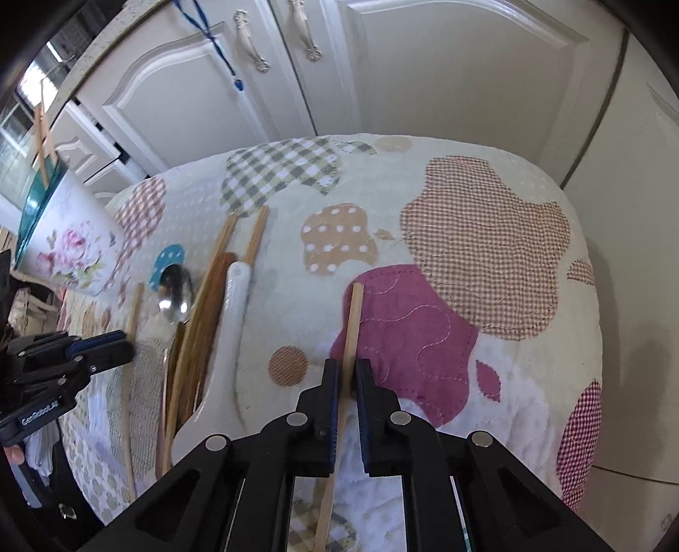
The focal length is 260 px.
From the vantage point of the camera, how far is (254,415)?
0.417ft

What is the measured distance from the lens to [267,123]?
13.31 inches

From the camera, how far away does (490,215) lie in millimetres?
140

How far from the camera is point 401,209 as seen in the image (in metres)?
0.15

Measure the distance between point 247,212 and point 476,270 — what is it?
0.513 feet

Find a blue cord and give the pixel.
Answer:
[211, 38]

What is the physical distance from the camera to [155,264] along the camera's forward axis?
0.590ft

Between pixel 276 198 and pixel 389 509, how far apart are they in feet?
0.67

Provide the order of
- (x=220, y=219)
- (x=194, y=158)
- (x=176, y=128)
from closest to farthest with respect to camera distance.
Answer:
(x=220, y=219) < (x=176, y=128) < (x=194, y=158)

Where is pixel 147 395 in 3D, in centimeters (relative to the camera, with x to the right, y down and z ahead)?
(-14.1, 6.8, 14.2)

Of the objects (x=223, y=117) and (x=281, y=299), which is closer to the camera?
(x=281, y=299)

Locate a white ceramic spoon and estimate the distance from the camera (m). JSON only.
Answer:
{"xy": [224, 335], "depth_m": 0.141}

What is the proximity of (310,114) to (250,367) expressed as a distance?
0.37m

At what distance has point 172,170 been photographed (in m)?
0.22

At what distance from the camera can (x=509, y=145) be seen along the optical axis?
29.1cm

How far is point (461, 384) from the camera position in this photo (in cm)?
11.4

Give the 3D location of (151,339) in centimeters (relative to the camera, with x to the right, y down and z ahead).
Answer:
(-14.2, 2.9, 15.6)

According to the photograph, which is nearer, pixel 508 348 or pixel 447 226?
pixel 508 348

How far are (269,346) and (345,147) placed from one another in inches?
6.03
